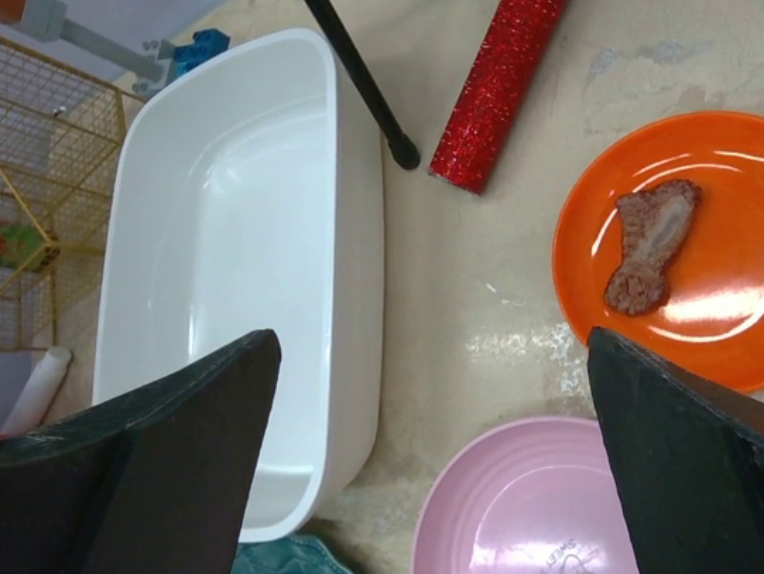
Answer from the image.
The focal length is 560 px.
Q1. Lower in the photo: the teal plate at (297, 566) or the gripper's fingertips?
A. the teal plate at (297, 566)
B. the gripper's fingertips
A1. A

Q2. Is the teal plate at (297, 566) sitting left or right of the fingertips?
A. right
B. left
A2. B

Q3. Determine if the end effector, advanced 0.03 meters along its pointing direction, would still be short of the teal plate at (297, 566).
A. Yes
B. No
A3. B

